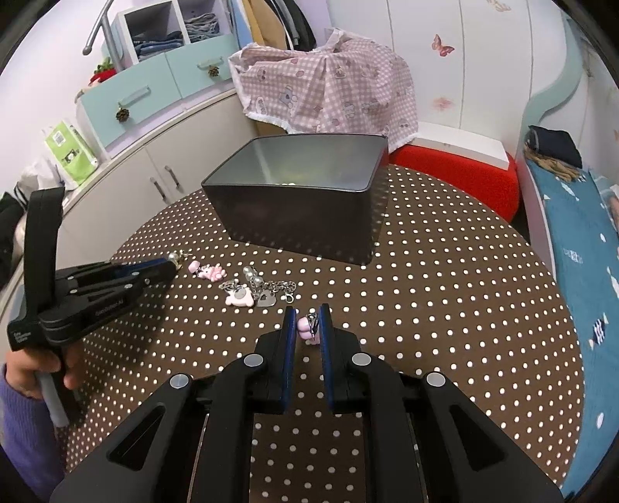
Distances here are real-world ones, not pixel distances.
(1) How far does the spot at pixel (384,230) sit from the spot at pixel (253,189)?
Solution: ~4.6 inches
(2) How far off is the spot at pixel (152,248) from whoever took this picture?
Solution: ~10.4 inches
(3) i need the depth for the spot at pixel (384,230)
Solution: ~8.0 inches
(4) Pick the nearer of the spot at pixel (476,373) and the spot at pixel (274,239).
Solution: The spot at pixel (476,373)
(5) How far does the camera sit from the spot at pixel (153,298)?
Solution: ~8.1 inches
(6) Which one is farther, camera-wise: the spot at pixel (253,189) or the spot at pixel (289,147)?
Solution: The spot at pixel (289,147)
